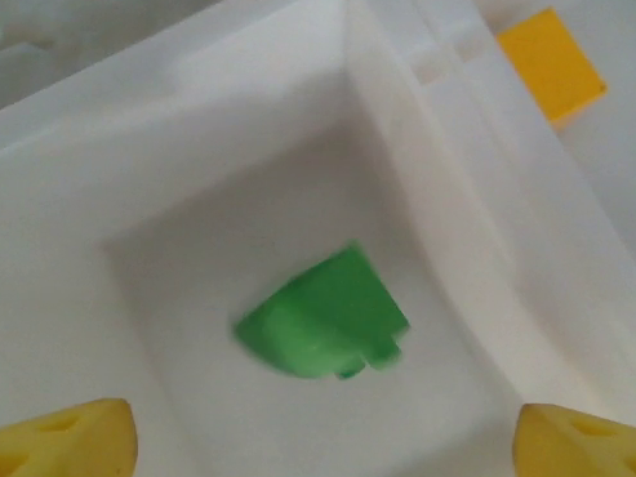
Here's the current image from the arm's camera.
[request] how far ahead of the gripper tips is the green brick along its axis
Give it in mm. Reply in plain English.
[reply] It's 53mm.
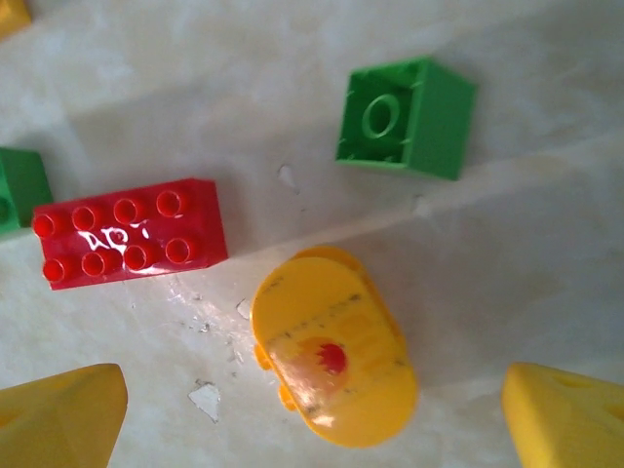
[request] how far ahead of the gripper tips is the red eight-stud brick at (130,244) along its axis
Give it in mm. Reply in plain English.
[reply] It's 50mm.
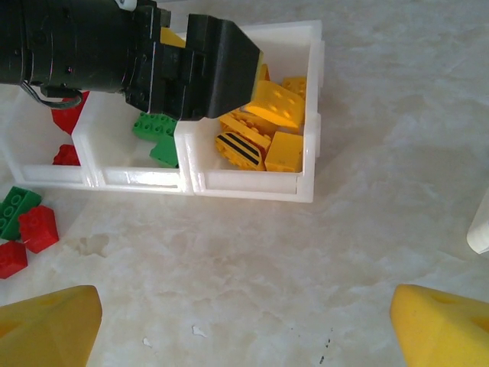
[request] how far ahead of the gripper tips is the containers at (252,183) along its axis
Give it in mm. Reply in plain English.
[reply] It's 192mm.
